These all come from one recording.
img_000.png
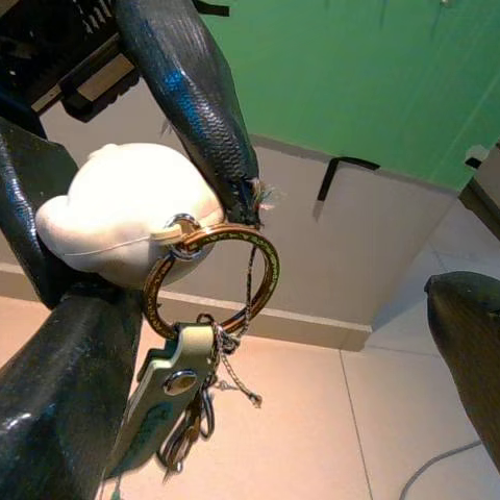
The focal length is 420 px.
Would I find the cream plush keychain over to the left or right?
left
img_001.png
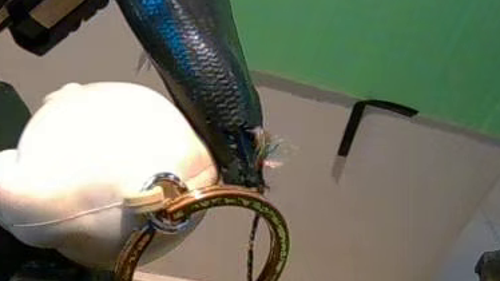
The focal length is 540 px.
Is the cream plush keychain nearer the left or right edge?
left
